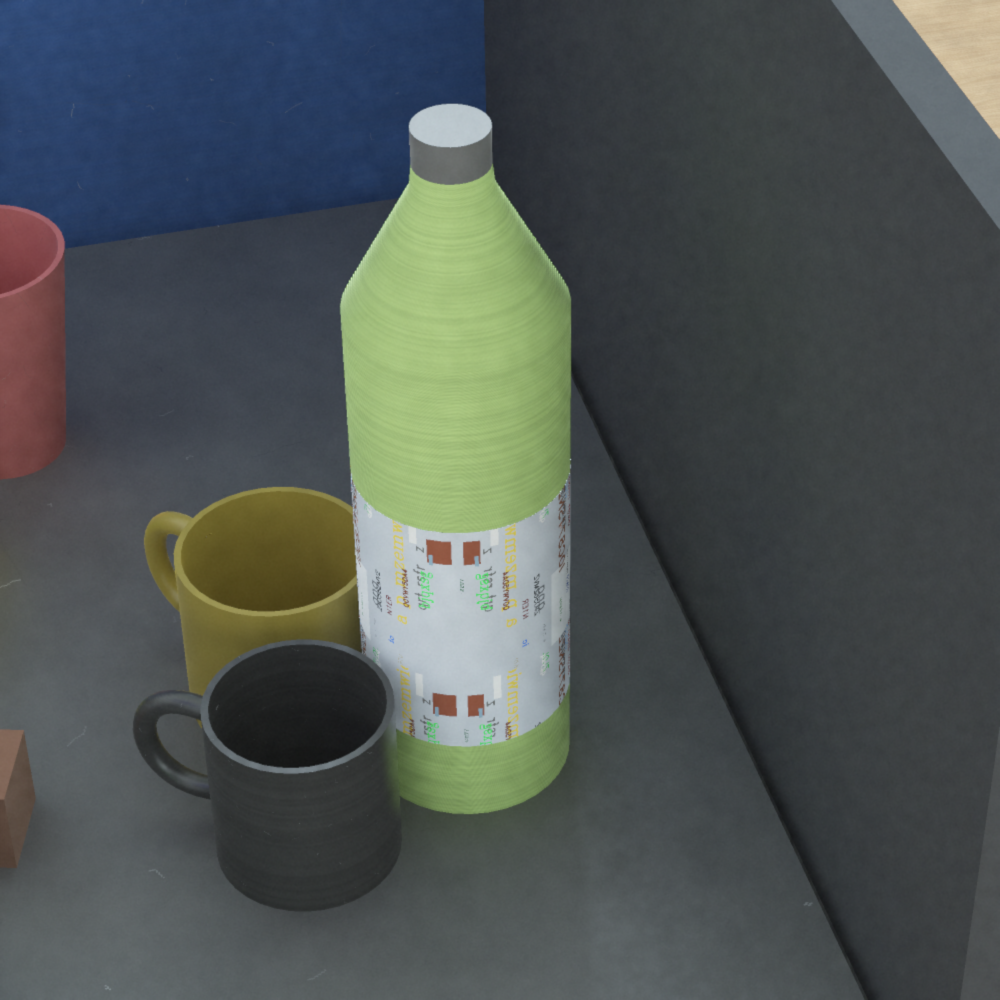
The mug near (292, 812) and the bottle near (463, 476) sit about 153 mm from each other.
Depth-wise, the surface at (114, 240) exceeds the mug near (292, 812) by 435 mm.
Checking the bottle near (463, 476) against the surface at (226, 467), the farther from the camera turns out to be the surface at (226, 467).
The Euclidean distance from the surface at (257, 649) to the surface at (405, 758) measures 81 mm.
